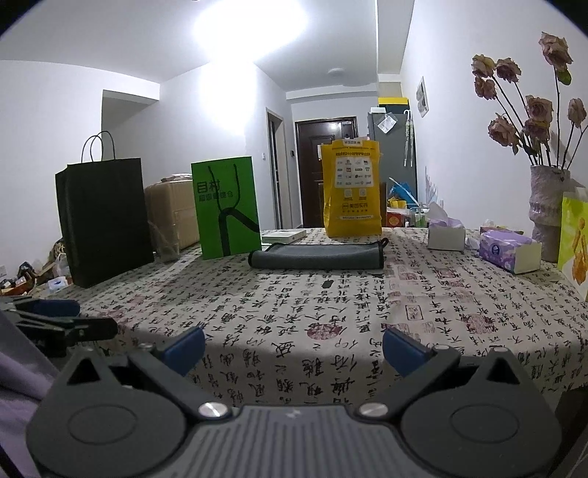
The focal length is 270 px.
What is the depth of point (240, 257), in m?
0.724
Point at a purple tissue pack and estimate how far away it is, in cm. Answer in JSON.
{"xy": [515, 253], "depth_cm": 42.3}
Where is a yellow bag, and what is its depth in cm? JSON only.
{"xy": [350, 161], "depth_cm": 77.8}
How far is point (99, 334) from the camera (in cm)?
17.4
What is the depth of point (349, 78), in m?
3.864
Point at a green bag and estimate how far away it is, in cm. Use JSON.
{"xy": [223, 183], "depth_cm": 71.1}
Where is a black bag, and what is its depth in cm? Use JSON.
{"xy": [101, 196], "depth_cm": 58.1}
